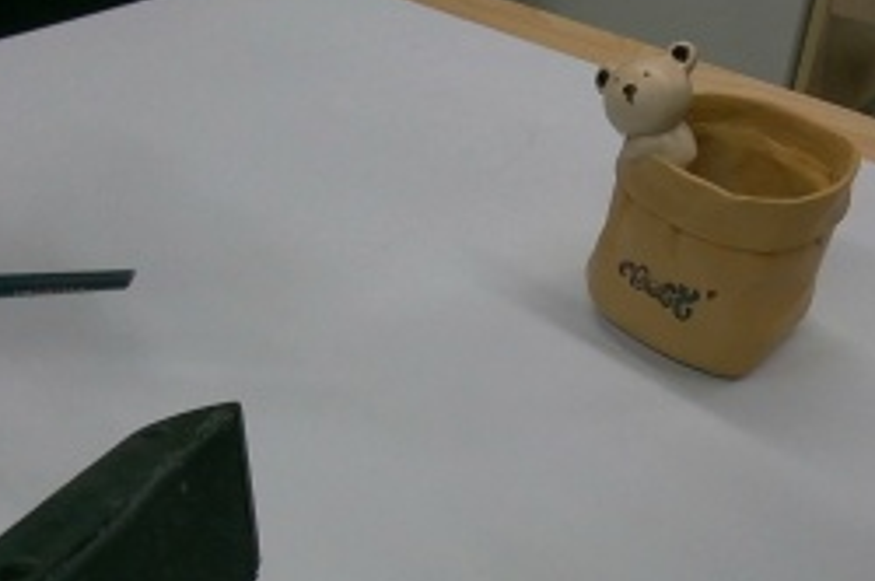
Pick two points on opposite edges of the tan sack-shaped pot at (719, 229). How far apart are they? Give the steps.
Physical size ≈ 9.5 cm
Edge pixels: (641, 340), (740, 96)
Apparent size = √((740 - 641)² + (340 - 96)²) = 263 px
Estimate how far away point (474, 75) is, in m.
0.469
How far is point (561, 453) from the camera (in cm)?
25.4
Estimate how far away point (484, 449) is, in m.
0.255
